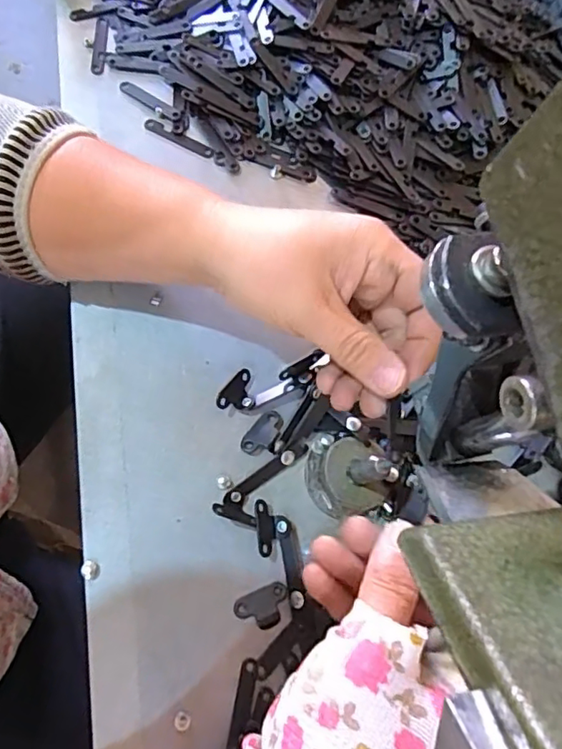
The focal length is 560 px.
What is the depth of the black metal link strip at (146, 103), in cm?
39.4
